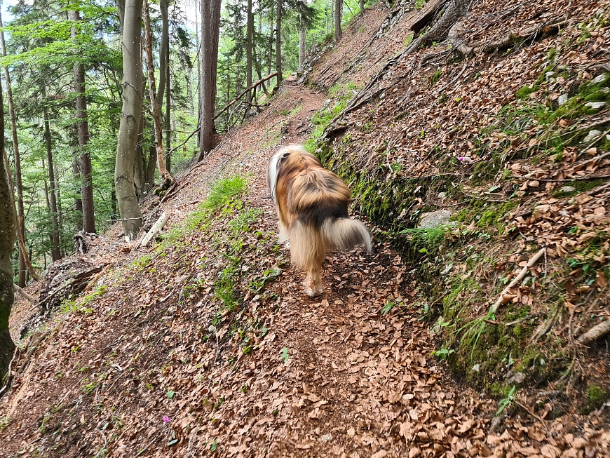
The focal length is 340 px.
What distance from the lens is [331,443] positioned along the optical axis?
2.75m

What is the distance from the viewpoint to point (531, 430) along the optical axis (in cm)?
216

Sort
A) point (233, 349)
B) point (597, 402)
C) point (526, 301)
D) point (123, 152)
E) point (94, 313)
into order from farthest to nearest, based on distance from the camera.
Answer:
point (123, 152) → point (94, 313) → point (233, 349) → point (526, 301) → point (597, 402)

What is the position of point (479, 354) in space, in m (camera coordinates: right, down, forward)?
(1.41, 1.01, 2.70)

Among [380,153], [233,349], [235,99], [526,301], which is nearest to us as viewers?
[526,301]

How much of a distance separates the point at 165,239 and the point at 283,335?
444 cm

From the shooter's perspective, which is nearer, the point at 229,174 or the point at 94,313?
the point at 94,313

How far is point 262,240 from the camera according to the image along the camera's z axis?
205 inches

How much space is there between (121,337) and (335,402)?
12.8 ft

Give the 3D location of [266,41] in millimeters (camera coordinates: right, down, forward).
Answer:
(-2165, -10543, 19562)

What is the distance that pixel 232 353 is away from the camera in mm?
3974

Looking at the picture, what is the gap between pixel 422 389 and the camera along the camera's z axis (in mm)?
2889

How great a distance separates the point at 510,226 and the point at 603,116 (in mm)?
1312

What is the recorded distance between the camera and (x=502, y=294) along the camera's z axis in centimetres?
274

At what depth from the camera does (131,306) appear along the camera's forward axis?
587 cm

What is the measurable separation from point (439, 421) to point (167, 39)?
1715 centimetres

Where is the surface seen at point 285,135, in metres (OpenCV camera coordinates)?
(-0.56, -2.67, 9.83)

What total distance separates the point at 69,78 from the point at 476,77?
20.4m

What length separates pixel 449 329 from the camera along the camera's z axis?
3.07m

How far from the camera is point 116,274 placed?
7.17 m

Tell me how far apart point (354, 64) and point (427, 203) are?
1019 centimetres

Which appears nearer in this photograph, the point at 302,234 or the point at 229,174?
the point at 302,234

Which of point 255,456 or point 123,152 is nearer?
point 255,456
